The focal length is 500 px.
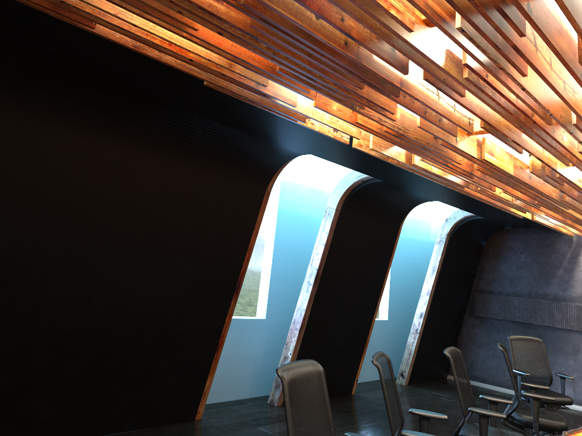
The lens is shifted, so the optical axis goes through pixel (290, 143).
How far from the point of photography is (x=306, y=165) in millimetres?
8254

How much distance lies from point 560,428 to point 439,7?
4.88 m

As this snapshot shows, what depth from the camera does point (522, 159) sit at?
5300 mm

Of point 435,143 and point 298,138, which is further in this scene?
point 298,138

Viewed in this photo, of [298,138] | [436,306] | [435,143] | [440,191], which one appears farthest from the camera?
[436,306]

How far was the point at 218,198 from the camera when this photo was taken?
5.39m

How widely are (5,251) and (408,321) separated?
818 cm

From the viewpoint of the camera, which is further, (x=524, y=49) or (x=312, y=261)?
(x=312, y=261)

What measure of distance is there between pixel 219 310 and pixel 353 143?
8.50ft

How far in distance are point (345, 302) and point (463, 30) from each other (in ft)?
18.9

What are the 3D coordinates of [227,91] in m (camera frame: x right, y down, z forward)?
(-0.45, -0.36, 3.48)

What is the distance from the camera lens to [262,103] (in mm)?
3627

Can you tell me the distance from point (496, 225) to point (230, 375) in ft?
19.2

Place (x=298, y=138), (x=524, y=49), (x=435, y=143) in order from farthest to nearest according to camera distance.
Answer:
(x=298, y=138) > (x=435, y=143) > (x=524, y=49)

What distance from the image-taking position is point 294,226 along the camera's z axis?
7905mm

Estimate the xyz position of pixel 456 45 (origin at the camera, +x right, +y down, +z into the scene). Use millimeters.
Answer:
(943, -558, 2847)

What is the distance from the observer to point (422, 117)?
11.5ft

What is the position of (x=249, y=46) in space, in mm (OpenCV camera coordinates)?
(-225, -528, 2723)

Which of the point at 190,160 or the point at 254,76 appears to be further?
the point at 190,160

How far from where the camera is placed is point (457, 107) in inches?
142

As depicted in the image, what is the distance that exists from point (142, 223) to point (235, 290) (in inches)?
62.4

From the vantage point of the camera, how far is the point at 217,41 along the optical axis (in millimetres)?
2736

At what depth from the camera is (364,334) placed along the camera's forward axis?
7.75 m
